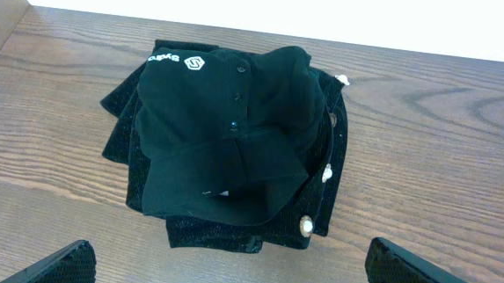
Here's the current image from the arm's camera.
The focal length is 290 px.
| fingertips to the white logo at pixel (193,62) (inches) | 12 |
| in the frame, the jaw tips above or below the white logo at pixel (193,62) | below |
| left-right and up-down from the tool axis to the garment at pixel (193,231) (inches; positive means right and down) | -1, 6 |
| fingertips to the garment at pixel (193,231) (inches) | 10 |
